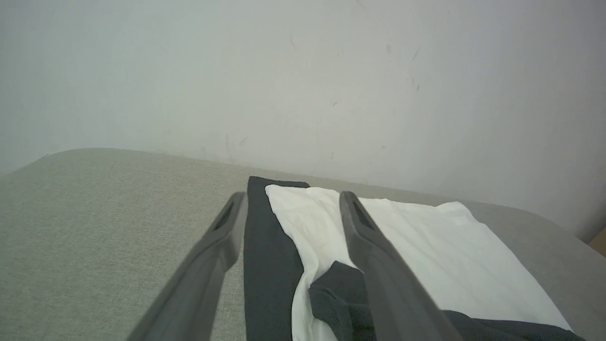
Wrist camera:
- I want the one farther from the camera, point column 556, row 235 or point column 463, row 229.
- point column 556, row 235
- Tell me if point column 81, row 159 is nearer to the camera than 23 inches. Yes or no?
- yes
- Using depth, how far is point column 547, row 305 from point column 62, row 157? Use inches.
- 27.5 inches
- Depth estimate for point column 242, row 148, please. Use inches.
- 22.7 inches
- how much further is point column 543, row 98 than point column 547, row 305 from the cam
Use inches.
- 12.0 inches
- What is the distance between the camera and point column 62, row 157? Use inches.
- 14.6 inches
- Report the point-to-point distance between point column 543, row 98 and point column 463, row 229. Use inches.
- 18.6 inches
